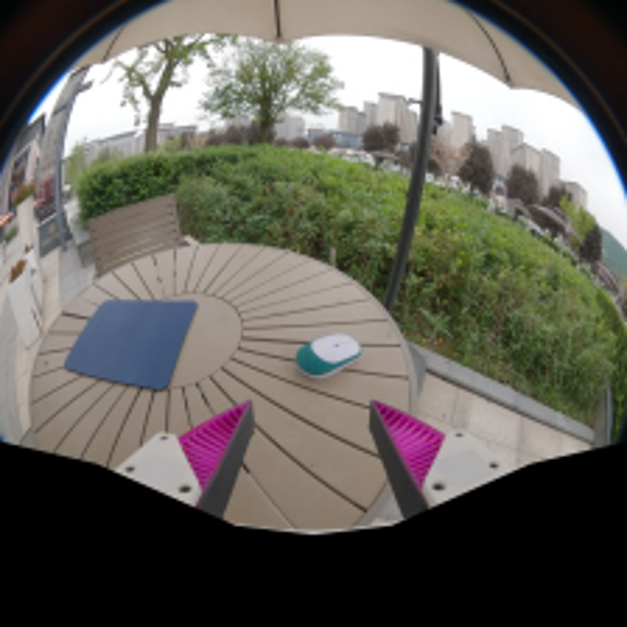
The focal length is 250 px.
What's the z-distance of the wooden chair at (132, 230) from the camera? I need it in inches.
32.7 in

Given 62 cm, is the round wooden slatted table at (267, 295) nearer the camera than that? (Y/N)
Y

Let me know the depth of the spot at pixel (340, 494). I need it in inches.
8.1 in

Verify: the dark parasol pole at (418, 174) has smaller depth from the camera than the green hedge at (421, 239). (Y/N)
Y

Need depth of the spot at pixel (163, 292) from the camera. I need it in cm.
45.7 cm

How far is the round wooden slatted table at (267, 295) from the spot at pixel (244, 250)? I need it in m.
0.240 m

